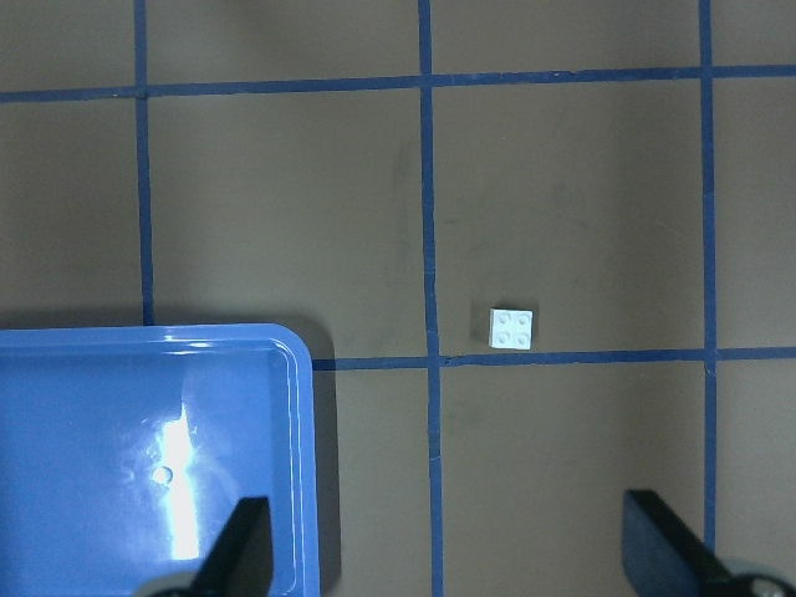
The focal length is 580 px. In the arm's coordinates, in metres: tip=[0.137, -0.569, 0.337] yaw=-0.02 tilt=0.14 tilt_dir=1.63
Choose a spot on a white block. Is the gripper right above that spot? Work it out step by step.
White block: at (510, 326)
Where the gripper would land: (421, 376)
Gap right in the picture ≈ 0.074 m
Gap up in the picture ≈ 0.041 m
Picture right, in the arm's axes = (cos(yaw), sin(yaw)) = (cos(-0.02), sin(-0.02)) = (1.000, -0.020)
Picture up, in the arm's axes = (-sin(yaw), cos(yaw)) = (0.020, 1.000)
Move = gap right × picture right + gap up × picture up = 0.074 × (1.000, -0.020) + 0.041 × (0.020, 1.000) = (0.075, 0.040) m
Goal = tip + move = (0.137, -0.569) + (0.075, 0.040) = (0.212, -0.529) m
Distance to move = √(0.075² + 0.040²) = 0.085 m
Lined up (within 0.02 m)? 0.085 ≥ 0.02, so no
